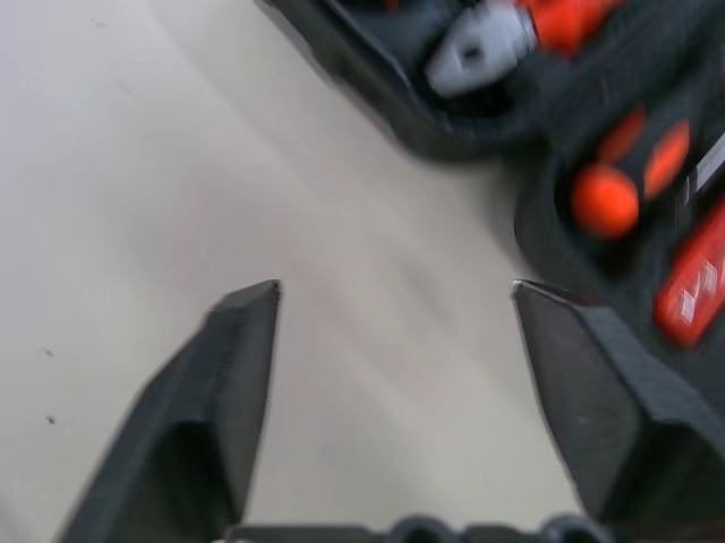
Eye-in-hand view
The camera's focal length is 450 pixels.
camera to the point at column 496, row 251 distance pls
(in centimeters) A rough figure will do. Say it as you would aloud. Fifteen centimetres.
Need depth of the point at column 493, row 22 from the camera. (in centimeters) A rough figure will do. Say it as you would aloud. Fourteen centimetres.
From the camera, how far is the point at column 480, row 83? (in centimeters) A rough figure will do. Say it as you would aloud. Fourteen centimetres.
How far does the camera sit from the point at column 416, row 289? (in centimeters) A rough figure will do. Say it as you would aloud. Fourteen centimetres.
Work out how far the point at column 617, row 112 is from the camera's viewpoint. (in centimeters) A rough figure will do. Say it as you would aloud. Fifteen centimetres.
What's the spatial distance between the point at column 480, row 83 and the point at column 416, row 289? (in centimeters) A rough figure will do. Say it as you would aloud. Seven centimetres.
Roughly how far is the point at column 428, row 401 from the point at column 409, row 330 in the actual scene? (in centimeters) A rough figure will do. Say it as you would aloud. Two centimetres.
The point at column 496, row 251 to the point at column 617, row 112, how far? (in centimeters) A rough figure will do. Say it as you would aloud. Six centimetres.
